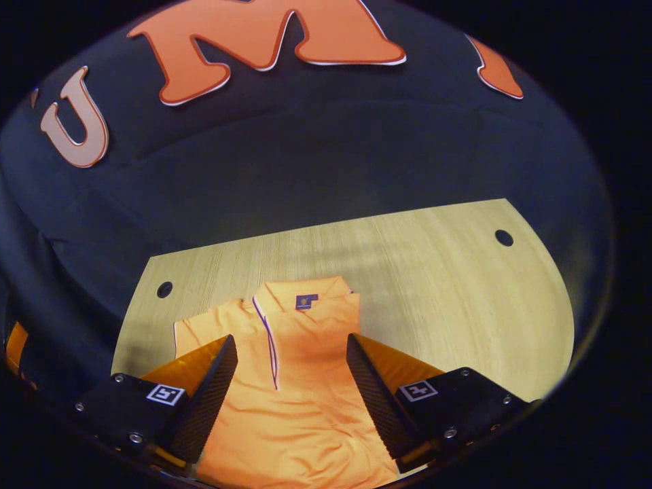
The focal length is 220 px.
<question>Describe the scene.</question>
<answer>A wide-angle camera looks down past two black and orange gripper fingers at an orange polo shirt on a light wooden table. Behind the table is a dark cloth backdrop with large letters on it, mostly orange.</answer>
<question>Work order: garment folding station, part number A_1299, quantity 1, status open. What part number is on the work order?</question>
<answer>The part number is A_1299.</answer>
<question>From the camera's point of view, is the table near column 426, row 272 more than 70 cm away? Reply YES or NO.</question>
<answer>NO</answer>
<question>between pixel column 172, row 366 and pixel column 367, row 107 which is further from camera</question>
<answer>Pixel column 367, row 107</answer>
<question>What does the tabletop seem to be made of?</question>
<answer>Light wood or wood laminate</answer>
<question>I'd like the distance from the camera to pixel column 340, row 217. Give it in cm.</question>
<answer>Approximately 49 cm</answer>
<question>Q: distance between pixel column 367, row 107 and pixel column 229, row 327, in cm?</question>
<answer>Approximately 47 cm</answer>
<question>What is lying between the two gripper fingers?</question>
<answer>It is an orange polo shirt with a collar.</answer>
